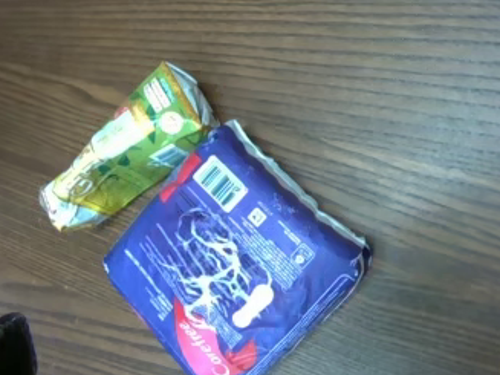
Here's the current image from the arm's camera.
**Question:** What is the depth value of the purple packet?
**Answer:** Around 0.285 m

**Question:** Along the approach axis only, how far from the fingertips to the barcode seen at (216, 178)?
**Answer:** Around 0.191 m

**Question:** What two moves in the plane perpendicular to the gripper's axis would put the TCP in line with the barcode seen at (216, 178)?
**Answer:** Left by 0.033 m and down by 0.061 m

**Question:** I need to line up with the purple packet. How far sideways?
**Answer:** Left by 0.021 m

